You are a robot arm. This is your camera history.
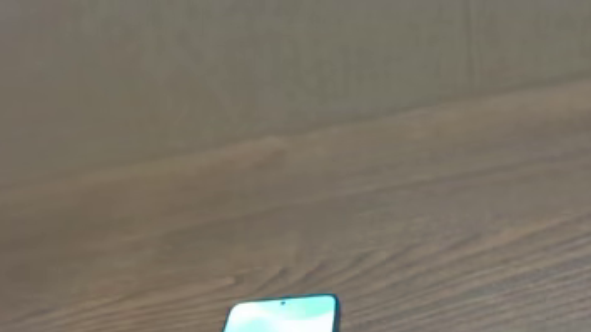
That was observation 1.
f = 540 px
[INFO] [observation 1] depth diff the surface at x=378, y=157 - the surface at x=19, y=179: -0.138 m
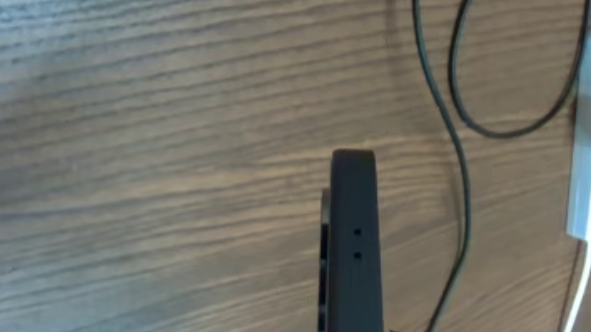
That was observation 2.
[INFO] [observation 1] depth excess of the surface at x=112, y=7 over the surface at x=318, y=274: 0.189 m
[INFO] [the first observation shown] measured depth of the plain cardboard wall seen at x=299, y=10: 0.571 m
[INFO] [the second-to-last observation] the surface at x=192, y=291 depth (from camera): 0.403 m
